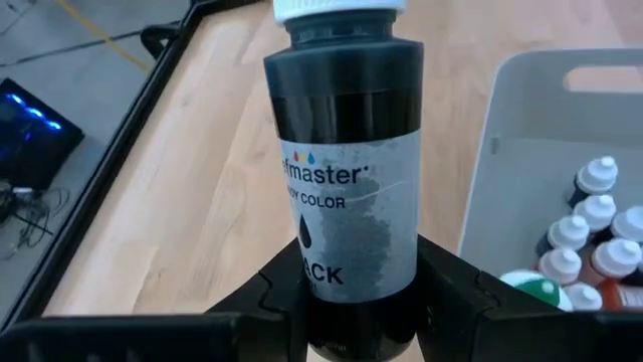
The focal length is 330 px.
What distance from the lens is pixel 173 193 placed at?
0.353m

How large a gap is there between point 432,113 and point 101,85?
2.893m

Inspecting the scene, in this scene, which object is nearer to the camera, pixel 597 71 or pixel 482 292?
pixel 482 292

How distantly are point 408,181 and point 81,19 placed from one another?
4.371m

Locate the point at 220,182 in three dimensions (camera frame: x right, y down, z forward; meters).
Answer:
(-0.109, -0.002, 0.340)

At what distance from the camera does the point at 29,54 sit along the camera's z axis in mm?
3307

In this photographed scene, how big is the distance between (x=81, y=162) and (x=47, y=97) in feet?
3.861

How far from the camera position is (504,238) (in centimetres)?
22.4

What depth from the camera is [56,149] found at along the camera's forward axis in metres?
2.068

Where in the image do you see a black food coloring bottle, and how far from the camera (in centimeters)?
(350, 191), 6.6 centimeters

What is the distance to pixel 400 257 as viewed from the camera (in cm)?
7.5

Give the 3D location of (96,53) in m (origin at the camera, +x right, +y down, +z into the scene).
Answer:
(-1.987, -1.139, 2.811)

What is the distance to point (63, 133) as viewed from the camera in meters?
2.102

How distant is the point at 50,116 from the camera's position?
6.664 feet

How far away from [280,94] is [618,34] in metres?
0.363

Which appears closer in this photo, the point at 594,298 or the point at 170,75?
the point at 594,298

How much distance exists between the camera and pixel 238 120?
0.385 m

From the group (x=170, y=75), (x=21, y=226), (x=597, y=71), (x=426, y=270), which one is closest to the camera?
(x=426, y=270)
